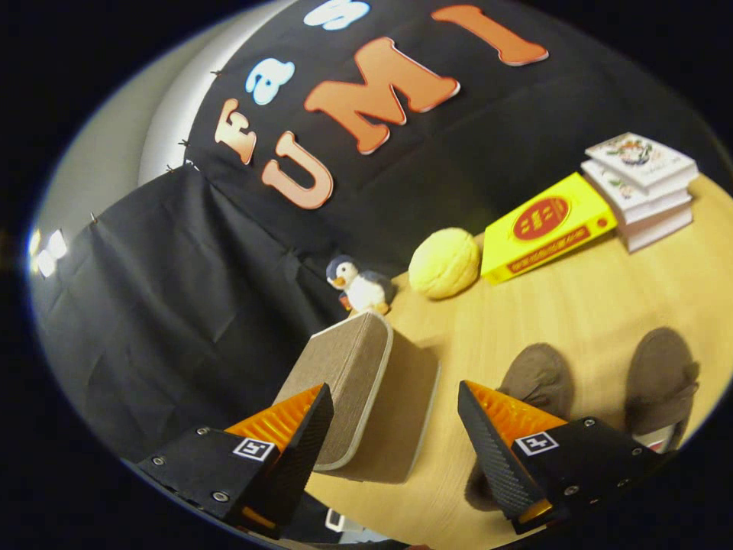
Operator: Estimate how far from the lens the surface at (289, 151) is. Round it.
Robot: 79 centimeters
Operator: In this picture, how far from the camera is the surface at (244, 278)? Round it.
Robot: 105 centimeters
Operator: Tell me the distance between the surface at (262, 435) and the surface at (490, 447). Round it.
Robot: 10 centimeters
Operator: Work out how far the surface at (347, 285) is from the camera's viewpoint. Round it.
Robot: 75 centimeters
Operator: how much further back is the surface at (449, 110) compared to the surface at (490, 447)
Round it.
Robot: 43 centimeters
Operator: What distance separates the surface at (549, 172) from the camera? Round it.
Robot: 48 centimeters
